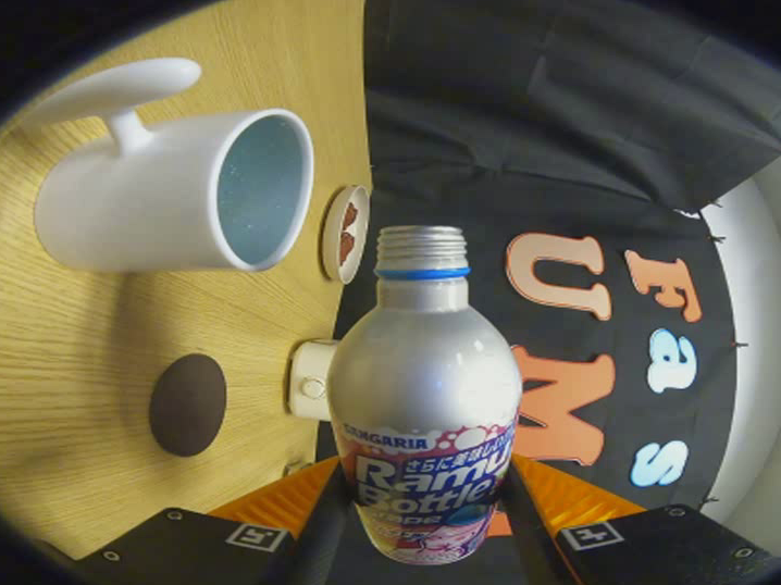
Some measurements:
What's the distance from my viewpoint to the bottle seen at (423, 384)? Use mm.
Its depth is about 94 millimetres.
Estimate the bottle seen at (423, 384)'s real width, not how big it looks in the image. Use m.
Something like 0.059 metres.
